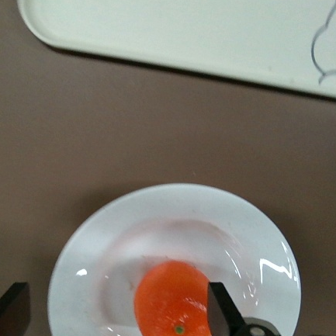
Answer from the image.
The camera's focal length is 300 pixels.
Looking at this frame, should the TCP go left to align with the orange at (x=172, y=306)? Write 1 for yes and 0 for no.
0
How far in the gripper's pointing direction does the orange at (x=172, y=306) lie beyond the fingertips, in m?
approximately 0.068 m
